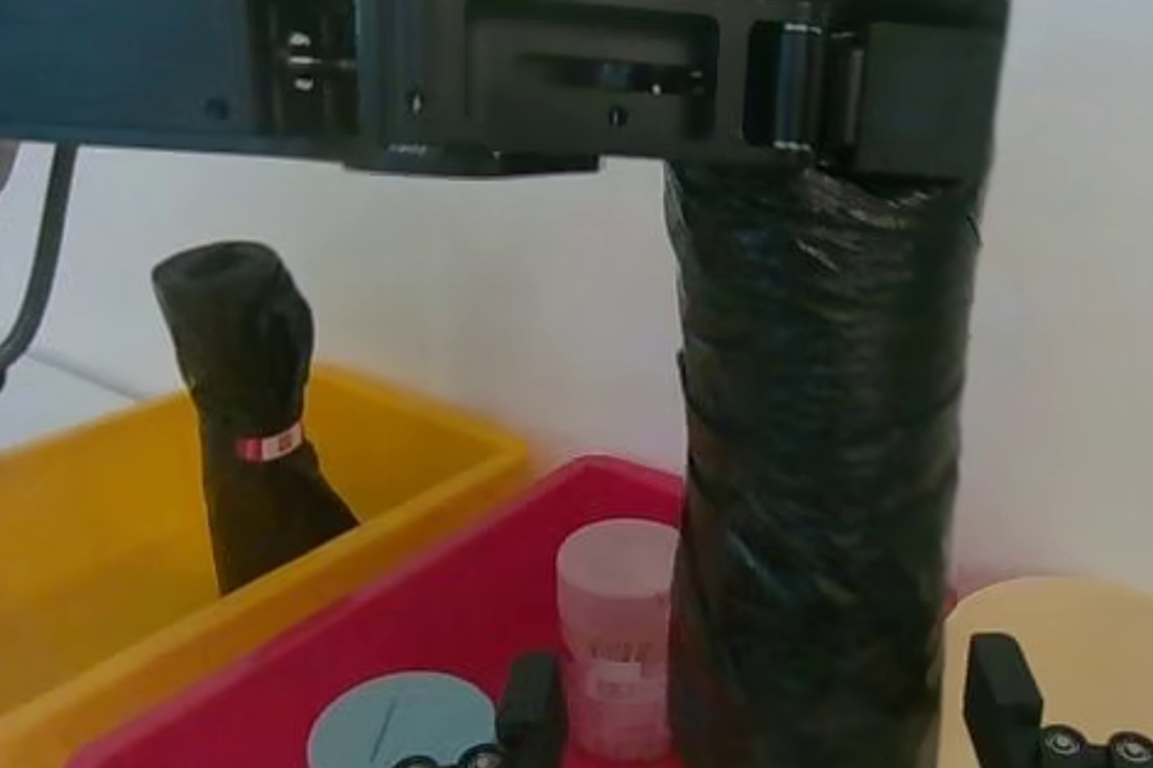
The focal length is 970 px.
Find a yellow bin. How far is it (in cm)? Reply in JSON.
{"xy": [82, 612], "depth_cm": 42.2}
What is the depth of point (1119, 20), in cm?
28.5
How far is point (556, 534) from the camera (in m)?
0.417
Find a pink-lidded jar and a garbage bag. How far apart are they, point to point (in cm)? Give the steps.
Pink-lidded jar: at (615, 563), depth ≈ 34.1 cm
Garbage bag: at (236, 311), depth ≈ 34.8 cm
Difference across the image ≈ 16.6 cm
Depth difference = 34.8 - 34.1 = 0.7 cm
Straight-line distance = √(difference across the image² + depth difference²) = √(16.6² + 0.7²) = 16.6 cm
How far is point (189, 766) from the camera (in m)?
0.290
